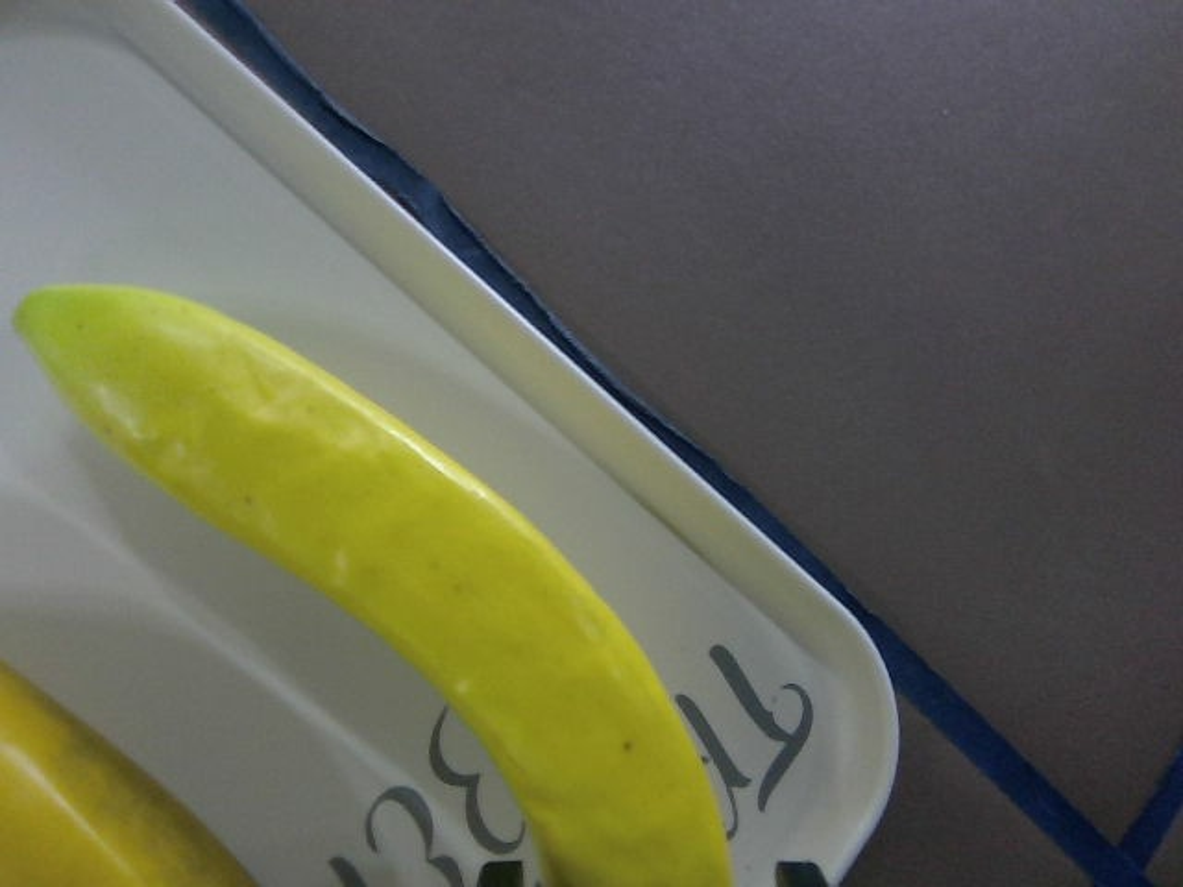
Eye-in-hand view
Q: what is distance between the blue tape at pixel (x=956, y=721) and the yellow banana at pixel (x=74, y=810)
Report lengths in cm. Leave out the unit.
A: 18.2
